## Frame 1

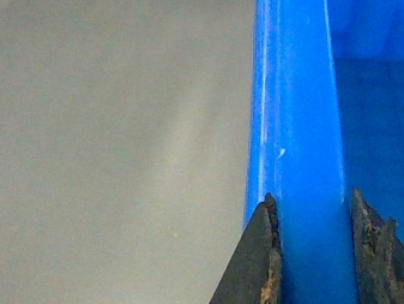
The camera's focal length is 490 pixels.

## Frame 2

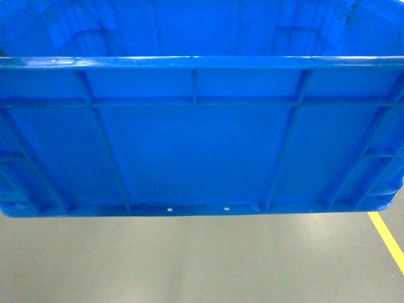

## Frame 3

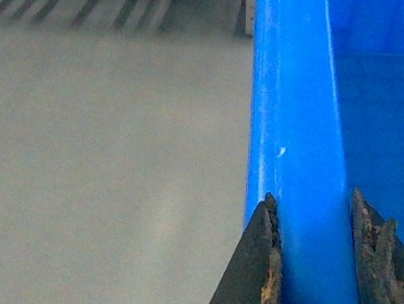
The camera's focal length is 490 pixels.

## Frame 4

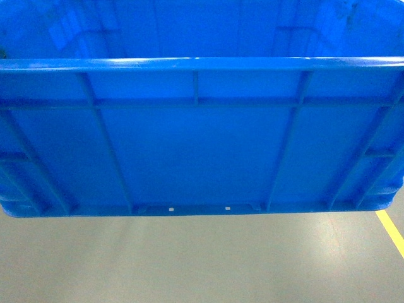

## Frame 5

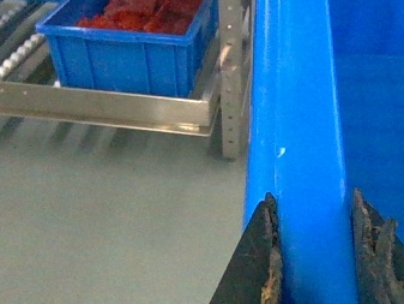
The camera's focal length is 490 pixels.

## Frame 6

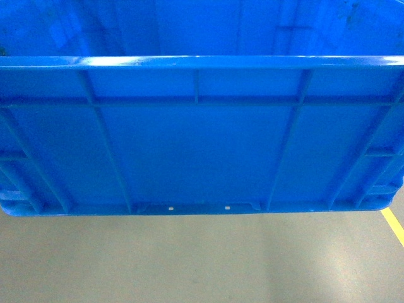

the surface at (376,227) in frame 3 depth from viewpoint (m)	0.08
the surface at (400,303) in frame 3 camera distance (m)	0.07
